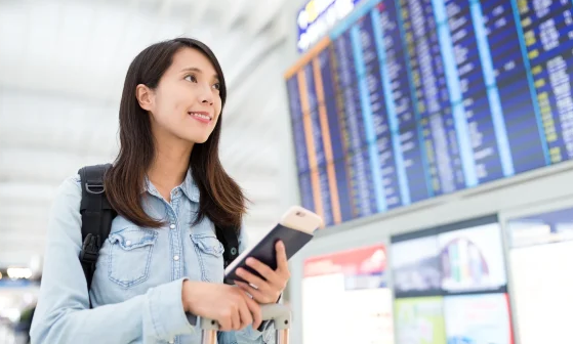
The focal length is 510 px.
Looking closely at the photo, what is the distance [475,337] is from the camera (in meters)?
2.38

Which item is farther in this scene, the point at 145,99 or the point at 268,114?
the point at 268,114

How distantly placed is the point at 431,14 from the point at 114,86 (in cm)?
547

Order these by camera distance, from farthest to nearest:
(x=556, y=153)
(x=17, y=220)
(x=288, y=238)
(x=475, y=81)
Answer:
(x=17, y=220) > (x=475, y=81) > (x=556, y=153) > (x=288, y=238)

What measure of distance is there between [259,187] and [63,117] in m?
5.98

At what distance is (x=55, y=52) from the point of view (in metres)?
6.32

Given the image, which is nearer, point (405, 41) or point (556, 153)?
point (556, 153)

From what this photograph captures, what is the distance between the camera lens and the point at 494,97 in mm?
2358

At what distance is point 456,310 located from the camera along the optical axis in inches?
98.4

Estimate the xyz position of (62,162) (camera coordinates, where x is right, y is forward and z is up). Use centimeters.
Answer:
(-468, 1071, 20)

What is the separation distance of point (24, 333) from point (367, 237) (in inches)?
324

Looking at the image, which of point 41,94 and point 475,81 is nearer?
point 475,81

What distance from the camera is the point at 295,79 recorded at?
4.08 metres

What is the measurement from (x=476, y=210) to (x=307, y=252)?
177cm

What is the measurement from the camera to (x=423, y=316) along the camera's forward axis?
8.94ft

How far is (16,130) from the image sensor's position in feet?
28.9

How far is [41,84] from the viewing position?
7.09m

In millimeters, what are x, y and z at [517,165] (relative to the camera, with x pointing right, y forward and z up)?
(1019, 2247, 29)

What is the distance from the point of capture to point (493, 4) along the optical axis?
2.36 metres

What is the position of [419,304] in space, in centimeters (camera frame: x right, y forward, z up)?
(73, 277, -72)

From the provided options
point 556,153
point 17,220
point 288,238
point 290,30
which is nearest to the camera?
point 288,238

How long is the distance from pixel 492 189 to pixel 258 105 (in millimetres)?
5941

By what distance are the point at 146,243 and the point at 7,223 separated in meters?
16.9
